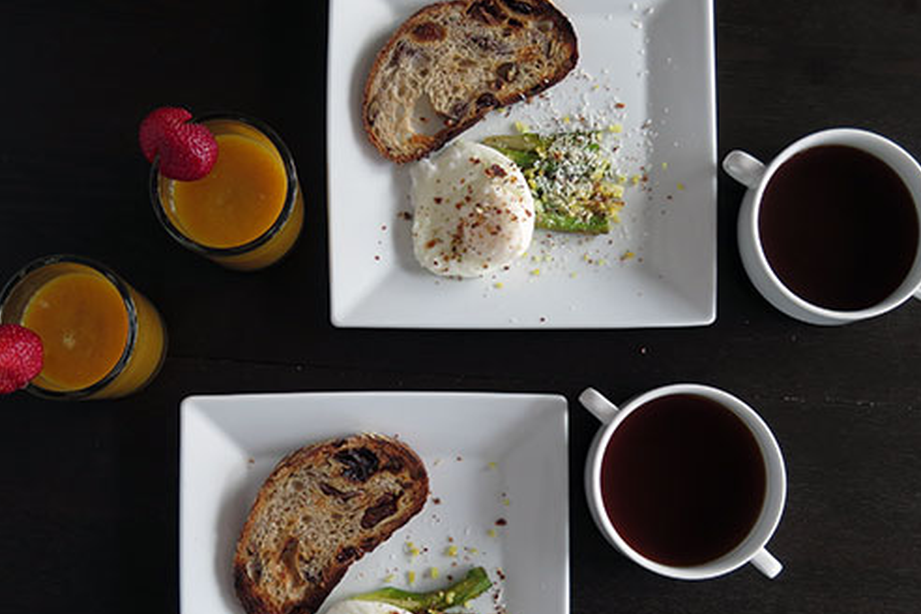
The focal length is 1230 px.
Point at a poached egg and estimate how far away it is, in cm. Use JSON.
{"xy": [470, 210], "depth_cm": 63.6}
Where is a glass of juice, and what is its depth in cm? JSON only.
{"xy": [85, 328], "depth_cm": 63.9}
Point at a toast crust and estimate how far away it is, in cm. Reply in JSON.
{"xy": [463, 68], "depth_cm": 66.0}
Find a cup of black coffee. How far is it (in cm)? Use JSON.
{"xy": [839, 227], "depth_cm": 64.7}
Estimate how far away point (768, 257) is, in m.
0.647
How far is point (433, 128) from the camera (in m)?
0.663
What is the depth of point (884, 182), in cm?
64.8
